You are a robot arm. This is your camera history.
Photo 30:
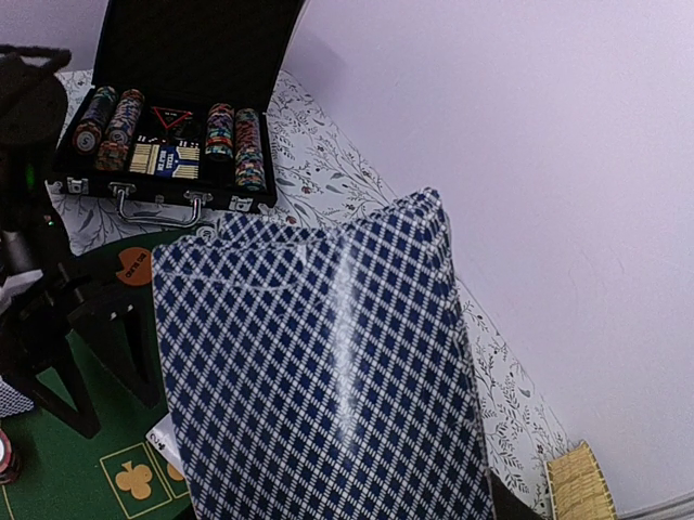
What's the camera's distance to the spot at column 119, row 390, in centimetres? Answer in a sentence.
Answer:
The z-distance from the camera to the spot at column 119, row 390 is 26.7 centimeters.
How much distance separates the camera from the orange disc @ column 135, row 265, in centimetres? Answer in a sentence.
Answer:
The camera is separated from the orange disc @ column 135, row 265 by 34.2 centimeters.
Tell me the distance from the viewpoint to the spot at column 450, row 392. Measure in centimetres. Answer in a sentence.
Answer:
The photo places the spot at column 450, row 392 at a depth of 6.5 centimeters.
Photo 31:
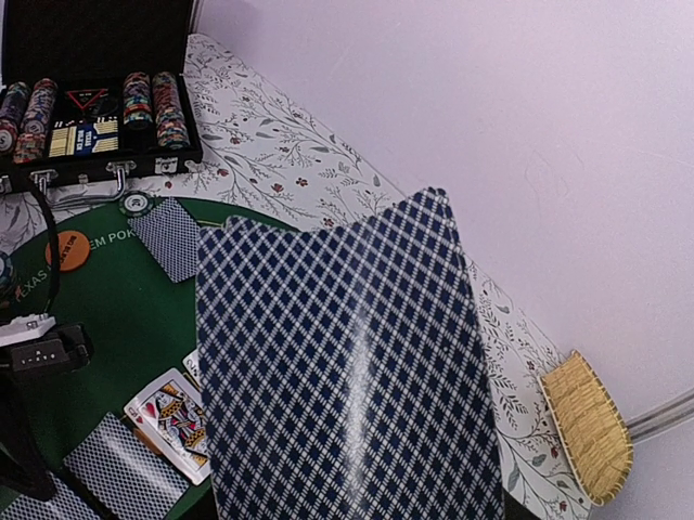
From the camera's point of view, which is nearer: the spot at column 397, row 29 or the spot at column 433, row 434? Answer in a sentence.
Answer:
In the depth comparison of the spot at column 397, row 29 and the spot at column 433, row 434, the closer one is the spot at column 433, row 434.
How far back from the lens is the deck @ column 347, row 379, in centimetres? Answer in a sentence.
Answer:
Looking through the camera, the deck @ column 347, row 379 is about 7.0 centimeters away.
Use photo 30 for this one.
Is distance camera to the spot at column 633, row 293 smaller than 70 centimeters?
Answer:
yep
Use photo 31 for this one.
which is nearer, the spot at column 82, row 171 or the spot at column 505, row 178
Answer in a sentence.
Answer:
Comparing the spot at column 82, row 171 with the spot at column 505, row 178, the nearer to the camera is the spot at column 82, row 171.
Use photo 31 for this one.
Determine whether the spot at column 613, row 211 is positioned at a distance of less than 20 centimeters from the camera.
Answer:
nope
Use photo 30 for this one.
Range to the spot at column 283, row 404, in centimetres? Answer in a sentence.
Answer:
From the lens, the spot at column 283, row 404 is about 6.1 centimeters away.
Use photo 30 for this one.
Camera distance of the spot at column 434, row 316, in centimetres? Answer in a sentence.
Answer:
From where the picture was taken, the spot at column 434, row 316 is about 6.9 centimeters away.
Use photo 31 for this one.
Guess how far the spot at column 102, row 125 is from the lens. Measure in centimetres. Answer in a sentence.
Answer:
Seen from the camera, the spot at column 102, row 125 lies at a depth of 37.1 centimeters.
